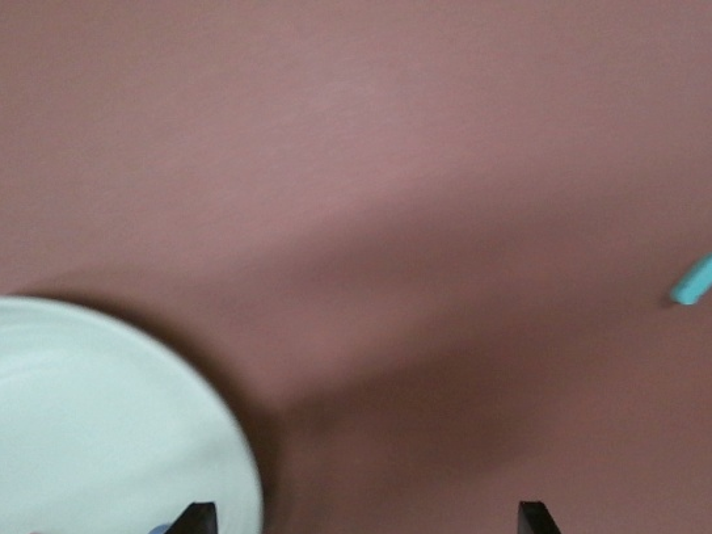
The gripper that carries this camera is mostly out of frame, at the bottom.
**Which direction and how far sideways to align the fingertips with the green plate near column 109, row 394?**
13.1cm left

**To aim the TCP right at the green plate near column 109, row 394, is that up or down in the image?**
up

